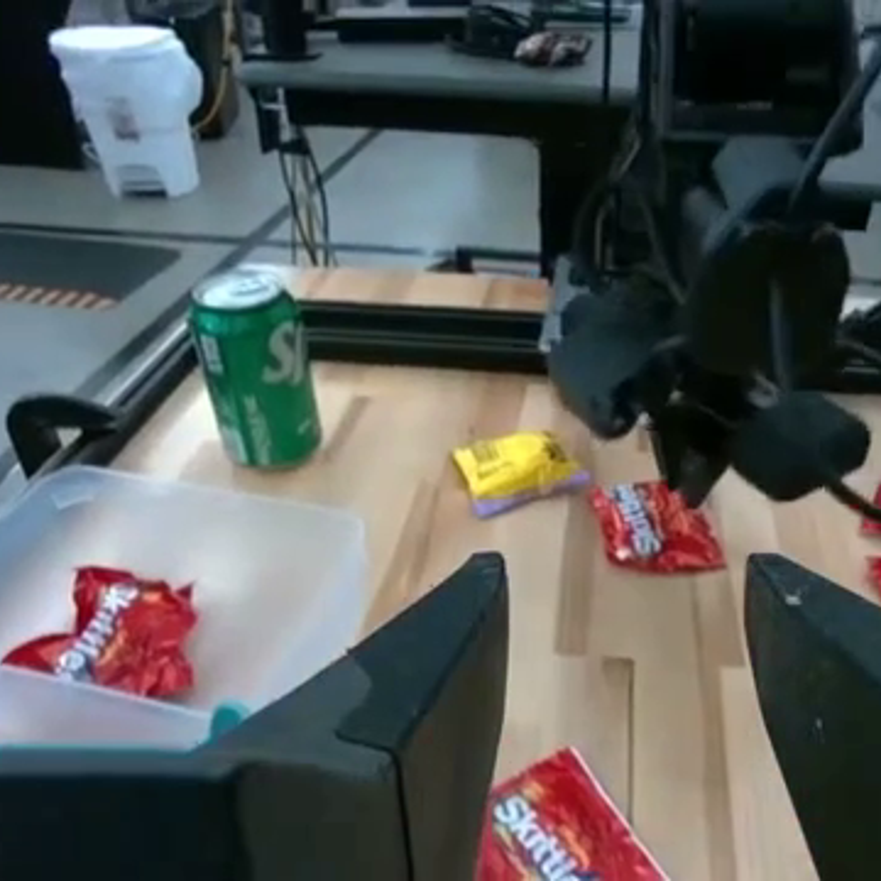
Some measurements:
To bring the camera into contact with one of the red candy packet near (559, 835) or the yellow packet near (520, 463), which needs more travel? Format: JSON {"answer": "the yellow packet"}
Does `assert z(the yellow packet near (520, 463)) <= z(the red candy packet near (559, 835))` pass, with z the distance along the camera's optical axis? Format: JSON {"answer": "no"}
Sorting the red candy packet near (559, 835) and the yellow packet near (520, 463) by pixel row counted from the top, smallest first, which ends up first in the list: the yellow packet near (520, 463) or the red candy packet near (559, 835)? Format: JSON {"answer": "the yellow packet"}
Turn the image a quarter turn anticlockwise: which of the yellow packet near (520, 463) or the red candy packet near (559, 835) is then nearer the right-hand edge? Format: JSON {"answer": "the red candy packet"}
